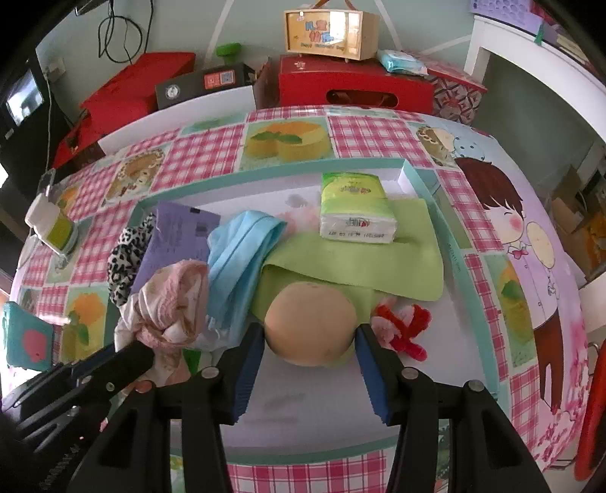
Input: Can you tell how far the spot at <404, 299> is from the camera? Reply in plain English.
Output: Seen from the camera, the spot at <404, 299> lies at a depth of 5.9 inches.
Input: Roughly how far is the spot at <461, 143> from the tissue pack at pixel <356, 212> in the actual scene? Reply in plain English. Answer "null" if you can't see it.
Output: Taking depth into account, the spot at <461, 143> and the tissue pack at pixel <356, 212> are 11.9 inches apart.
Input: Where in the image do you see the green cloth, and how far from the camera (in inches)? Answer "null" if you can't see it.
Output: <364, 266>, 5.7 inches
Input: Is the spot at <347, 257> further away from the camera than the tan foam ball? True or false? Answer "null" if you can't see it.
Output: true
